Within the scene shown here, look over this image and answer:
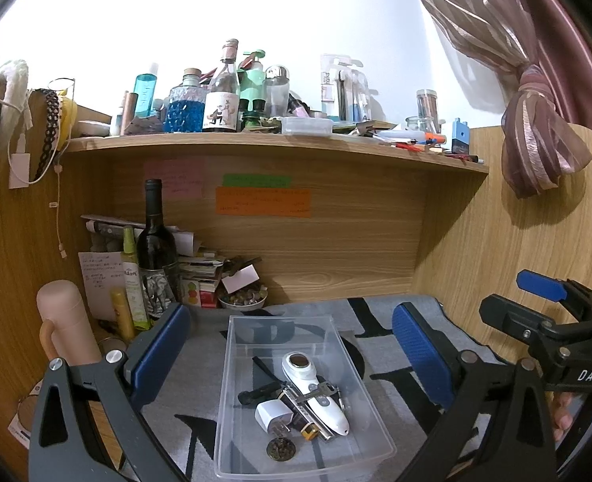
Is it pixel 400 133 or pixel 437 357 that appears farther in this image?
pixel 400 133

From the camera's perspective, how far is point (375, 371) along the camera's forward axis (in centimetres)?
35.0

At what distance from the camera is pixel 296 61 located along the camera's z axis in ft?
1.53

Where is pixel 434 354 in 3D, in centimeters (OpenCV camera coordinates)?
(5.0, 4.1, 7.1)

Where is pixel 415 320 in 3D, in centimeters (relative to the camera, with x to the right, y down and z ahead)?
(5.0, 3.3, 9.0)

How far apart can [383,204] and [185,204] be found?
47.1 centimetres

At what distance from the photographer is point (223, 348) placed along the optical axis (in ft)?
1.25

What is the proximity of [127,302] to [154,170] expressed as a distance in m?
0.29

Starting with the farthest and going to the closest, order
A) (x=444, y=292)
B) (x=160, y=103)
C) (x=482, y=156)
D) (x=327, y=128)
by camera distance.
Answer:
(x=444, y=292) → (x=160, y=103) → (x=482, y=156) → (x=327, y=128)

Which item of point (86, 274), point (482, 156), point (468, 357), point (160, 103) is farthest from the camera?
point (160, 103)

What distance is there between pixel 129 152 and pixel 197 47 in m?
0.33

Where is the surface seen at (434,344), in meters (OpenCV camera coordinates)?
(0.052, 0.039, 0.074)

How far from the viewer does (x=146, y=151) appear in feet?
1.12

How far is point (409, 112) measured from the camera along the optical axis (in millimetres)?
542

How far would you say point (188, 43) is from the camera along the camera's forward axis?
403mm

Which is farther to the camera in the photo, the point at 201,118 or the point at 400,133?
the point at 400,133

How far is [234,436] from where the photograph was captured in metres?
0.22

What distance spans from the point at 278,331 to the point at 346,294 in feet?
0.97

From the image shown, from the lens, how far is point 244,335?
370 millimetres

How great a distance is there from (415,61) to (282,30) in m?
0.39

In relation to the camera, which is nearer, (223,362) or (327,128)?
(327,128)

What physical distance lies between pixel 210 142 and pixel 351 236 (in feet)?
1.34

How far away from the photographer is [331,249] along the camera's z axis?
58.6 cm
